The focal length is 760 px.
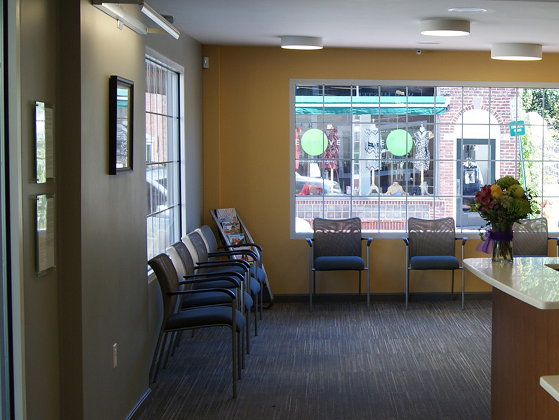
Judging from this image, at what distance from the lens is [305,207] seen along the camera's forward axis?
7.99m

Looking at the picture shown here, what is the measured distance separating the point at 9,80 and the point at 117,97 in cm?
105

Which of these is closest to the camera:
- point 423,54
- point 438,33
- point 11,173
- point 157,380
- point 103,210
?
point 11,173

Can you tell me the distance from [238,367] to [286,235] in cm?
281

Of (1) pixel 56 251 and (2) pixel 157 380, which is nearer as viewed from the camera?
(1) pixel 56 251

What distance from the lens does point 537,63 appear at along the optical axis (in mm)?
7973

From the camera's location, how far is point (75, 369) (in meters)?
3.57

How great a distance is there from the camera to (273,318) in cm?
711

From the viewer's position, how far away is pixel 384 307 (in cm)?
764

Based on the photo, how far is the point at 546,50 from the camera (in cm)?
775

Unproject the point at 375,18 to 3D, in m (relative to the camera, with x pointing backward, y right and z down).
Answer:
(-5.93, 0.75, -1.49)

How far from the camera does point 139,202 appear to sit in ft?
15.1

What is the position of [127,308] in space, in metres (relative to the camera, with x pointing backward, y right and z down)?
(-4.38, -0.88, 0.57)

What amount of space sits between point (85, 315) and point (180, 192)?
3088mm

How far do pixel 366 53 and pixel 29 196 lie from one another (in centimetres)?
526

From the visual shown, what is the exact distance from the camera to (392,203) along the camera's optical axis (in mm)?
8044

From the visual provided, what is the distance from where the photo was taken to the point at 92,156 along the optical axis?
145 inches

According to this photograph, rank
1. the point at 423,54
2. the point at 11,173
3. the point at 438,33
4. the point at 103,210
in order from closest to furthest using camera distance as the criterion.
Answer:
the point at 11,173, the point at 103,210, the point at 438,33, the point at 423,54

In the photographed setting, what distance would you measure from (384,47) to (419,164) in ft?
4.19

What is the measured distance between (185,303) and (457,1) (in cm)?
280

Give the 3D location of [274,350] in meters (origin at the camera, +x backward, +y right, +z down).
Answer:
(-5.93, -0.04, 1.09)

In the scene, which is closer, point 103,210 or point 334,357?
point 103,210
